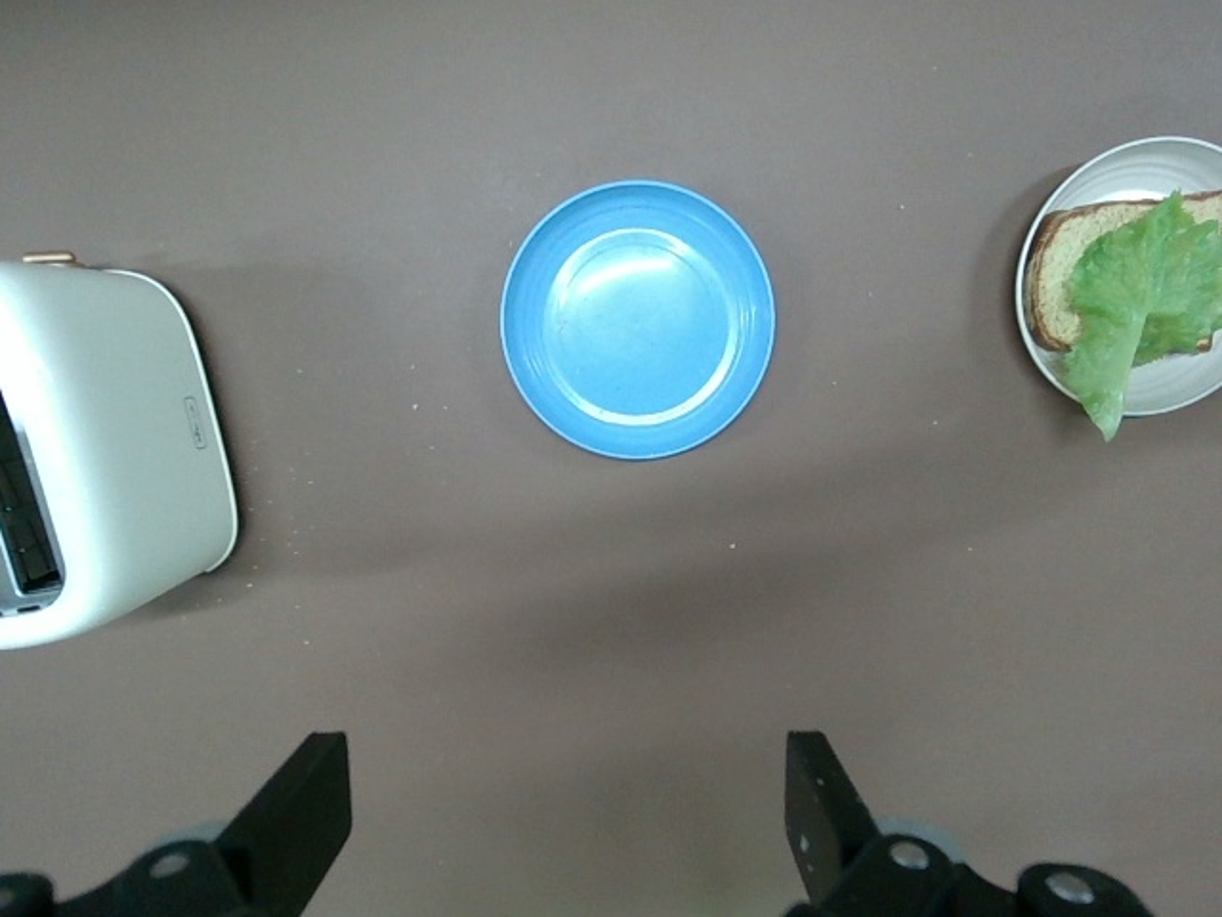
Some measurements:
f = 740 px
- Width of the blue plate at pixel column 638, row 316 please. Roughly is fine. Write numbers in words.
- Twenty centimetres
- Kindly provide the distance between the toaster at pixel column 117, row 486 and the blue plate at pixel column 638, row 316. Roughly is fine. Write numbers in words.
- Thirty-six centimetres
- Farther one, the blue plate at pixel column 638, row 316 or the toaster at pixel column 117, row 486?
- The blue plate
